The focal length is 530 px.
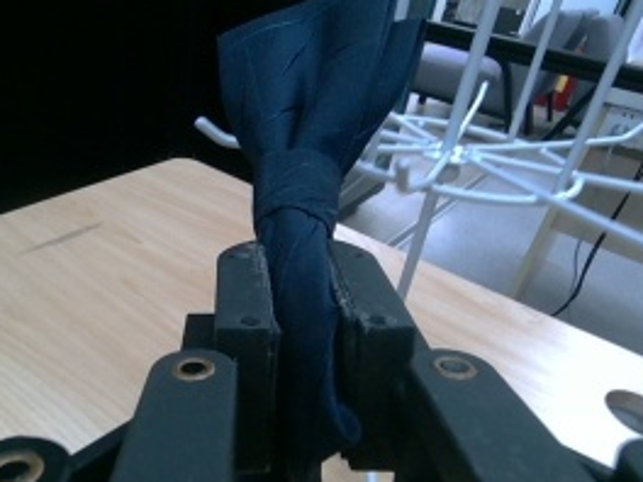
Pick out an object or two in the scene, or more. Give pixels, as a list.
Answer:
- dark navy bow tie (308,152)

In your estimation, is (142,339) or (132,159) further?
(132,159)

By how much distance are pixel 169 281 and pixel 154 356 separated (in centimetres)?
9.4

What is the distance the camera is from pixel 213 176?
25.39 inches

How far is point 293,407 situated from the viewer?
0.085 metres

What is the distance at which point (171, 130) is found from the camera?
1.450 meters

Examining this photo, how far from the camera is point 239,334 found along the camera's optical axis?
2.91 inches

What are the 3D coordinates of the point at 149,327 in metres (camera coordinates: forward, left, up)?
(0.390, 0.132, -0.066)

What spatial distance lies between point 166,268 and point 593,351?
0.377m

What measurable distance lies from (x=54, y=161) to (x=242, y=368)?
1318mm

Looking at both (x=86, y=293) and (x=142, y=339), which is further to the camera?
(x=86, y=293)

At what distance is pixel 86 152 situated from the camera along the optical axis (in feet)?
4.209

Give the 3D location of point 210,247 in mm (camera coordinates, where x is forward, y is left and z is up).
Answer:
(505, 109, -6)

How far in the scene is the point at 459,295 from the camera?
1.708ft

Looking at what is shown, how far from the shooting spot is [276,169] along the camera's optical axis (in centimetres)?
10.7

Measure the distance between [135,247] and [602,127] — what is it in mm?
1251

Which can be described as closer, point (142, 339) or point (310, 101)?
point (310, 101)

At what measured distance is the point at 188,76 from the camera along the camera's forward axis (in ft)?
4.462
